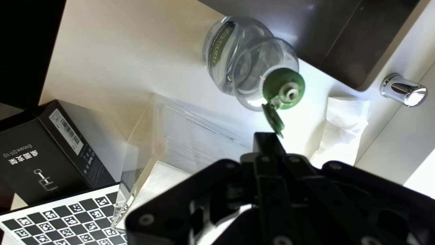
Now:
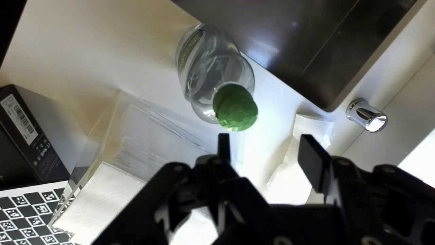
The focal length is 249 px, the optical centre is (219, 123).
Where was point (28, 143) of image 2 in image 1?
[77, 153]
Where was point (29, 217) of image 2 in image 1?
[85, 223]
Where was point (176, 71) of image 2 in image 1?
[205, 68]
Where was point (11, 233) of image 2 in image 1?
[70, 240]
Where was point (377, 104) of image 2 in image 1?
[413, 77]
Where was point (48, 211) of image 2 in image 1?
[102, 216]
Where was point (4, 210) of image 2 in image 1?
[62, 218]
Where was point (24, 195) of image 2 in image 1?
[79, 202]
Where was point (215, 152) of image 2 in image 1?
[251, 146]
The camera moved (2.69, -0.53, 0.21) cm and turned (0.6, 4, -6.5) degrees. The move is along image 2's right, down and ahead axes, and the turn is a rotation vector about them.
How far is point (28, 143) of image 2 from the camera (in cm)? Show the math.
Same point in image 1: (77, 153)
Lens distortion: small
Without the rotation = (77, 153) rotated by (-0.6, -4, 6.5) degrees = (50, 139)
Disparity in x = 50 - 28 = 22 px
Pixels from centre = 50 - 219 = -169 px
Depth = (focal length · move right - pixels from centre · move ahead) / disparity = (249 · 2.69 - (-169) · 0.21) / 22 = (669.81 - (-35.49)) / 22 = 705.3 / 22 = 32.1 cm
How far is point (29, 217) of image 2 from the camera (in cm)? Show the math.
Same point in image 1: (85, 223)
Lens distortion: small
Without the rotation = (85, 223) rotated by (-0.6, -4, 6.5) degrees = (50, 213)
Disparity in x = 50 - 29 = 21 px
Pixels from centre = 50 - 219 = -169 px
Depth = (focal length · move right - pixels from centre · move ahead) / disparity = (249 · 2.69 - (-169) · 0.21) / 21 = (669.81 - (-35.49)) / 21 = 705.3 / 21 = 33.6 cm
